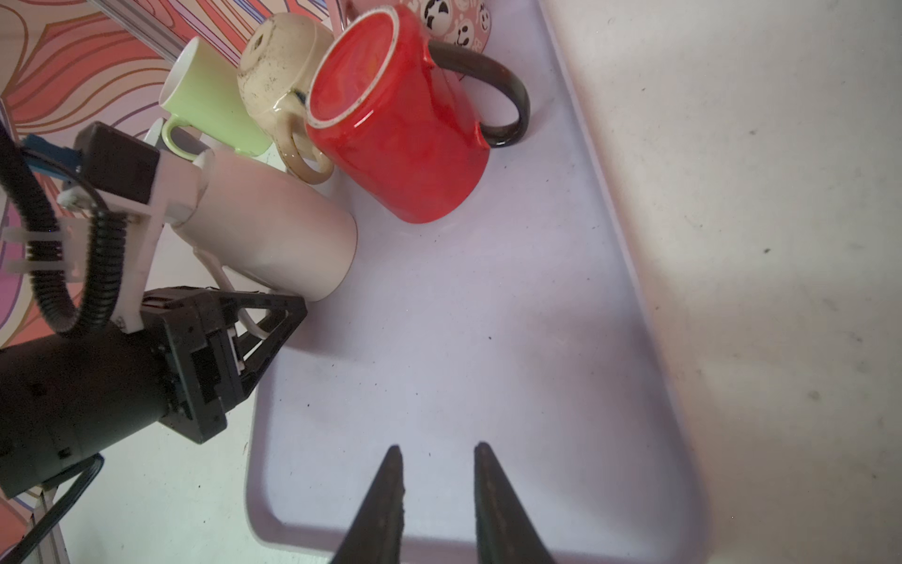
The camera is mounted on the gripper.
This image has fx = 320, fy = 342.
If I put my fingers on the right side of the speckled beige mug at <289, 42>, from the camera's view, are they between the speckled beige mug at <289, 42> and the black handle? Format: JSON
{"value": "yes"}
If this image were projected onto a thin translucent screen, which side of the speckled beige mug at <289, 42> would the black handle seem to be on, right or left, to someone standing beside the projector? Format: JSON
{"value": "right"}
